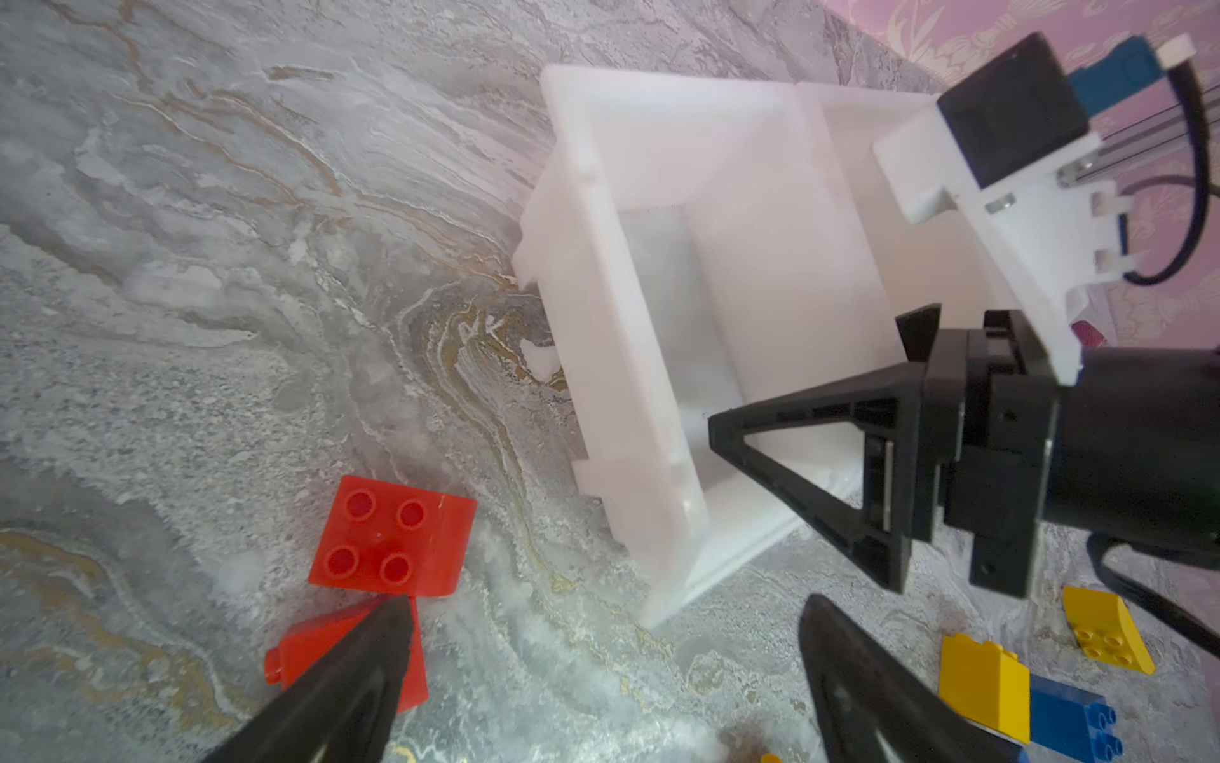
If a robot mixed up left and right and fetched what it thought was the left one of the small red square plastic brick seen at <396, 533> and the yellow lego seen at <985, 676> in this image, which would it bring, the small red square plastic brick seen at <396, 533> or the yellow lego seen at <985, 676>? The yellow lego
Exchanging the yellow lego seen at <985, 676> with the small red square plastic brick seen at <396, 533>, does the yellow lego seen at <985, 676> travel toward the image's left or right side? Left
